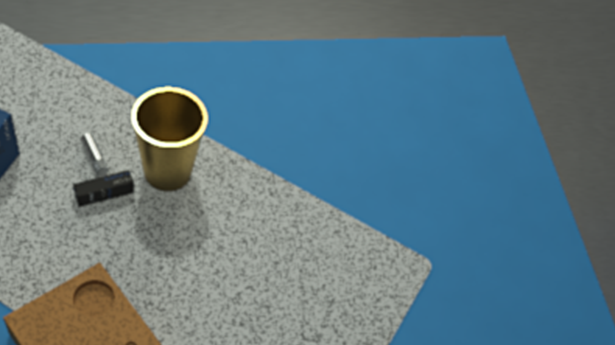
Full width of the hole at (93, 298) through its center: 3.9 cm
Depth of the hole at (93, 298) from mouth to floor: 1.0 cm
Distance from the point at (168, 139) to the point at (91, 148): 8.5 cm
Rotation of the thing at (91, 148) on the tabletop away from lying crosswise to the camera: 61°
